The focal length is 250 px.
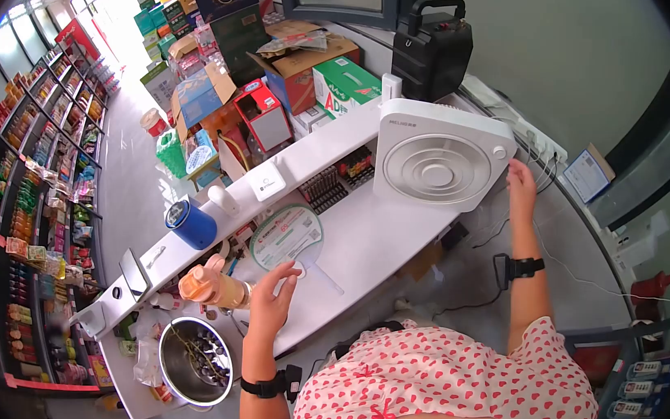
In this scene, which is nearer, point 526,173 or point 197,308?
point 526,173

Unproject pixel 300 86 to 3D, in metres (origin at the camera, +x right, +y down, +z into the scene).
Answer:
(-0.136, -0.490, 0.909)

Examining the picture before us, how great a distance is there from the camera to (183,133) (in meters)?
1.073

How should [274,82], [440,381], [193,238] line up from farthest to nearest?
[274,82], [193,238], [440,381]

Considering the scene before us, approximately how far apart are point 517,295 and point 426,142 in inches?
14.78

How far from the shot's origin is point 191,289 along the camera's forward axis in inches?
16.37

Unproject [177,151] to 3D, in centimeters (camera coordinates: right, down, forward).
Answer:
(-113.5, -42.3, 151.8)

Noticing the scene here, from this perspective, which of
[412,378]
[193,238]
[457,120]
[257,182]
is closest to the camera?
[412,378]

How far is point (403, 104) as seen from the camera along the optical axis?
46.0cm

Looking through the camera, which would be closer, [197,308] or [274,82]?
[197,308]

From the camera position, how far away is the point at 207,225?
522 mm

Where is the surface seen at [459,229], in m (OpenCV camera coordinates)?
(0.631, 0.101, 1.154)

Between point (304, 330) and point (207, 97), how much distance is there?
46.13 inches

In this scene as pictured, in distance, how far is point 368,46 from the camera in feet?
2.929

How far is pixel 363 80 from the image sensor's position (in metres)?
0.818

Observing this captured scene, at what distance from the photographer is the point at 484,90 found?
65.1 centimetres

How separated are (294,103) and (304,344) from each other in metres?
1.128

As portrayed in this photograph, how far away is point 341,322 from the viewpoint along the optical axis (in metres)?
1.256

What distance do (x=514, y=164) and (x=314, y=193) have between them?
532mm

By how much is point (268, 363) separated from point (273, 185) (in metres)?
0.373

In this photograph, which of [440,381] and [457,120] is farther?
[457,120]

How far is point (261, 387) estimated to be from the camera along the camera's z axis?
0.322 meters

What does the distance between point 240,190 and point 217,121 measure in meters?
0.854
